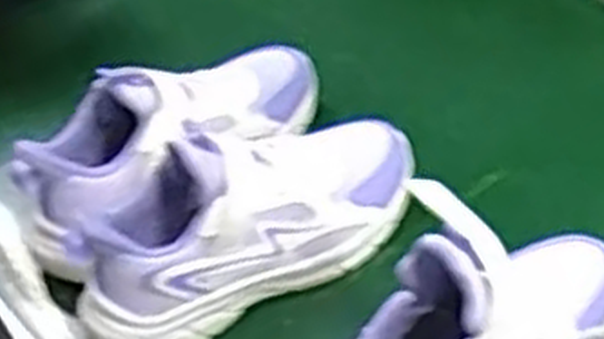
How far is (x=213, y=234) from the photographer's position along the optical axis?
751mm

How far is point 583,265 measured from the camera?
73.1cm

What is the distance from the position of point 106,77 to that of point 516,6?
415 millimetres

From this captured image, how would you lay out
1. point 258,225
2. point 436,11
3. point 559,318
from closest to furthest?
point 559,318
point 258,225
point 436,11

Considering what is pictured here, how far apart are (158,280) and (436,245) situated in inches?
7.87

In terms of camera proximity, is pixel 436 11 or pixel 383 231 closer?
pixel 383 231

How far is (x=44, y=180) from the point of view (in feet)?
2.611

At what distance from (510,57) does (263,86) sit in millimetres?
245

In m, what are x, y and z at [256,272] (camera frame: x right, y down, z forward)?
(-0.030, 0.068, 0.784)

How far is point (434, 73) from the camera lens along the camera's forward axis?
1.005 metres

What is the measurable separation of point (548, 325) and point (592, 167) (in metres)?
0.239

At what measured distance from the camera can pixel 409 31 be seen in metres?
1.060

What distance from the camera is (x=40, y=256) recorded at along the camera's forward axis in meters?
0.824

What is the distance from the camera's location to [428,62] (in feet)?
3.345

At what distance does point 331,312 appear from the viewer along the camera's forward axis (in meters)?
0.819

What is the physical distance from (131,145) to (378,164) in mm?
170

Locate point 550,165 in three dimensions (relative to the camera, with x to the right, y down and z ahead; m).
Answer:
(0.192, -0.003, 0.893)

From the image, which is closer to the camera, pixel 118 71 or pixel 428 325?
pixel 428 325

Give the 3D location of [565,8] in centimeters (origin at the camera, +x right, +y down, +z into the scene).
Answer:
(23.5, -14.4, 102.6)

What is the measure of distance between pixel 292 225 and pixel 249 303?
0.060 metres

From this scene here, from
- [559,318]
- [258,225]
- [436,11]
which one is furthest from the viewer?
[436,11]

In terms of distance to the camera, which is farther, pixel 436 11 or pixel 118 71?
pixel 436 11

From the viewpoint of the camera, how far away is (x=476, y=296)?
0.631 metres
